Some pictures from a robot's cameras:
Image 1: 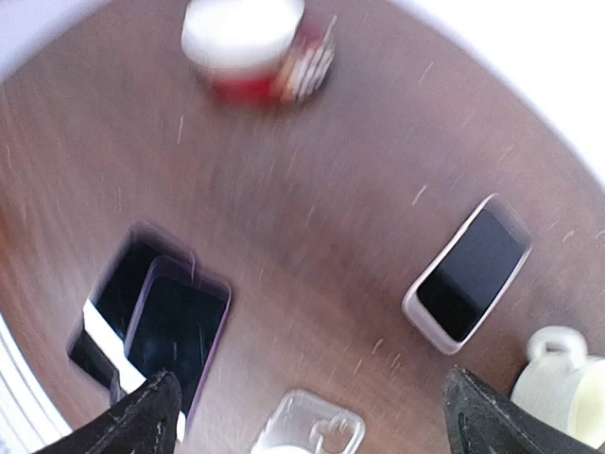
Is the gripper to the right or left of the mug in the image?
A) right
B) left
B)
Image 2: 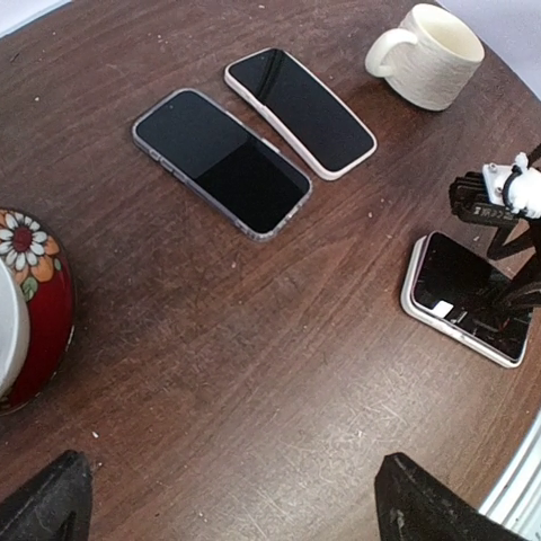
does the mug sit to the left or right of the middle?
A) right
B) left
A)
